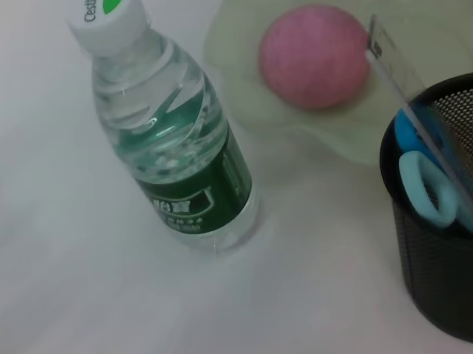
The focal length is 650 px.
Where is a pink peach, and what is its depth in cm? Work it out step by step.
Position in the image: (316, 55)
Edges: (308, 6), (318, 110)
Size in pixels = √((318 − 308)² + (110 − 6)²) = 104 px
Physical size ≈ 6.3 cm
Depth = focal length × physical size / size in pixels = 650 × 6.3 / 104 = 39.4 cm
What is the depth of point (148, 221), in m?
0.419
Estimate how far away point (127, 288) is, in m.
0.394
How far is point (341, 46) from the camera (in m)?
0.378
